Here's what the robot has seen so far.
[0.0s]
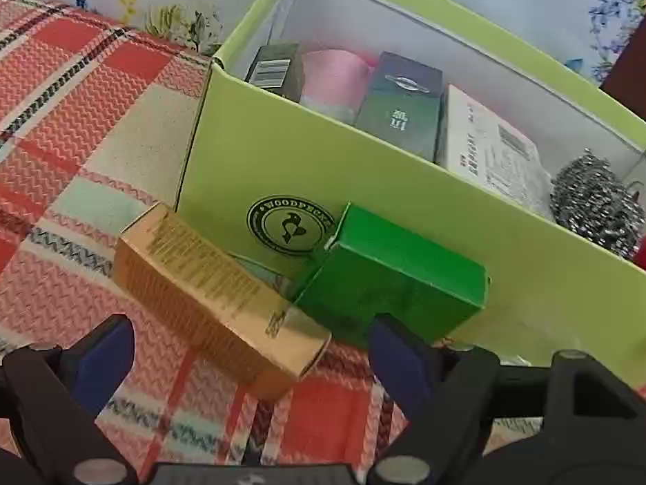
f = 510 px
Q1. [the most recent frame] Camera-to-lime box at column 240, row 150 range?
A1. 176 mm

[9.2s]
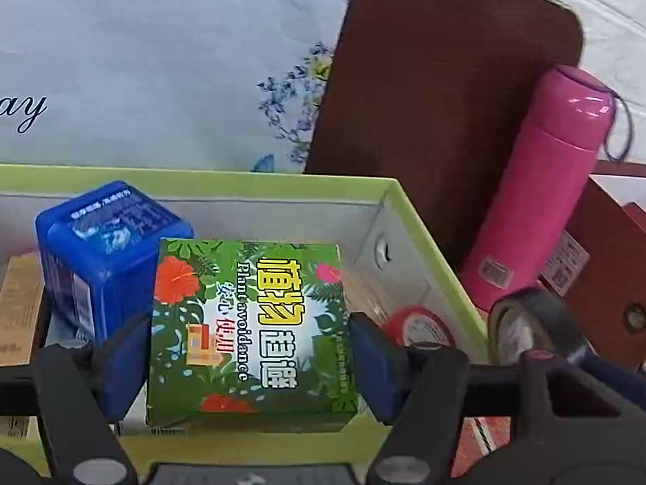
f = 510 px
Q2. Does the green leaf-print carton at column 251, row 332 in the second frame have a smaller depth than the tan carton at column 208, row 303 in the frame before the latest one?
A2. yes

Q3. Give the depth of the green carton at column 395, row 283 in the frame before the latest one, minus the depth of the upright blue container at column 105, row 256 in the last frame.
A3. -33 mm

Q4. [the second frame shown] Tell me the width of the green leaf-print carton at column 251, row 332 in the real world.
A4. 53 mm

